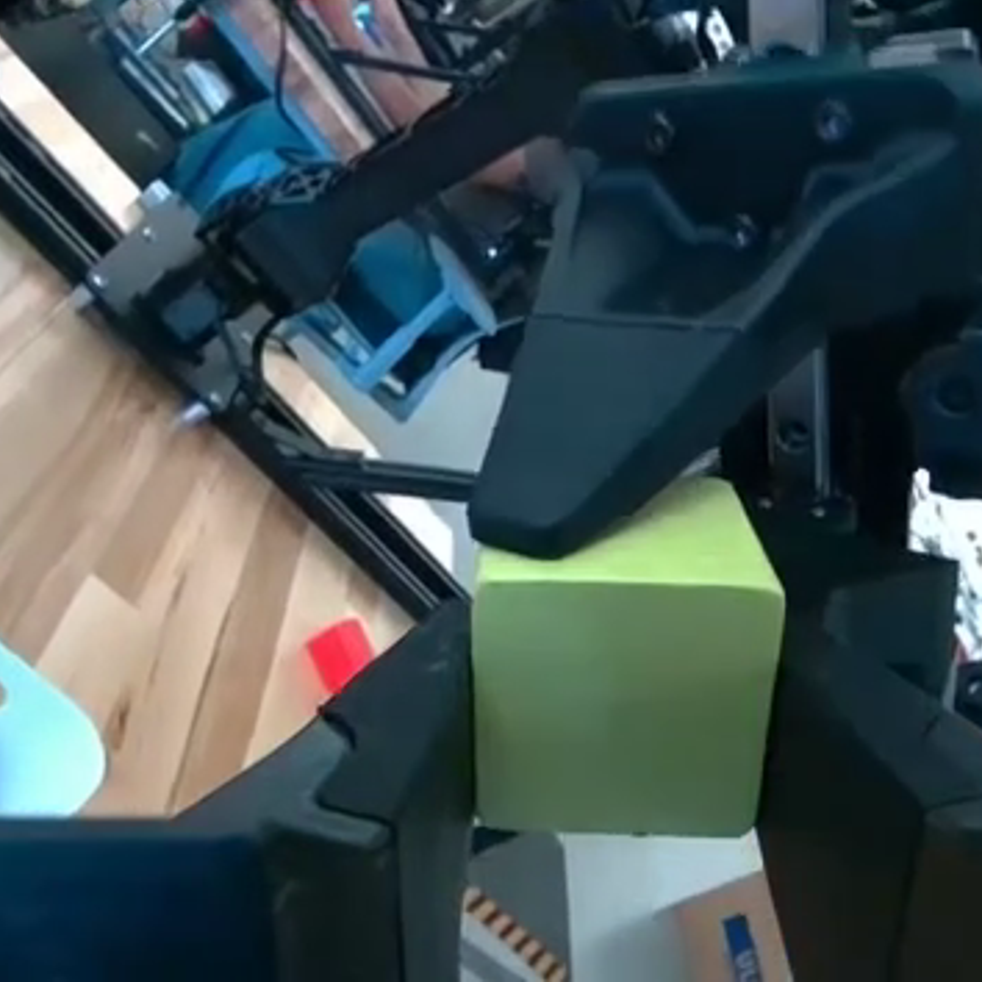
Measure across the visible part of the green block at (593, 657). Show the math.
Real span ~ 3.0 cm
Opposite edges: (472, 657), (778, 657)
Span in pixels = 778 - 472 = 306 px
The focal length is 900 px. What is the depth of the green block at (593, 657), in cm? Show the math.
Depth = focal length * real span / span in pixels = 900 * 3.0 / 306 = 8.8 cm
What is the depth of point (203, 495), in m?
0.613
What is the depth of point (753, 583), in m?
0.087
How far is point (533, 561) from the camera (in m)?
0.093
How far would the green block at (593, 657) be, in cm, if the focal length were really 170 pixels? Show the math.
Depth = focal length * real span / span in pixels = 170 * 3.0 / 306 = 1.7 cm
